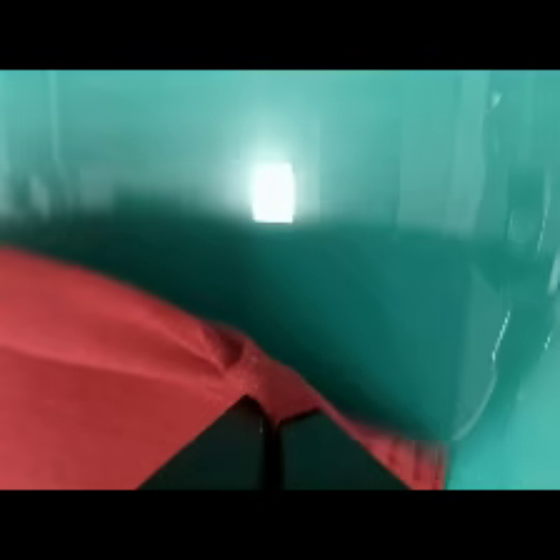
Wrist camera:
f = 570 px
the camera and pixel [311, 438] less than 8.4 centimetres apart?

No

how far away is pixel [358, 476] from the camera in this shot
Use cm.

11.1 centimetres

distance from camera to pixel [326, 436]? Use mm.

129 millimetres

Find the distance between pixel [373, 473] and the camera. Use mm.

112 millimetres

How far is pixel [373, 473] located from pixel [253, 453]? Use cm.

2.4 centimetres

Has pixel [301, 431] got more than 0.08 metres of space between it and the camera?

Yes

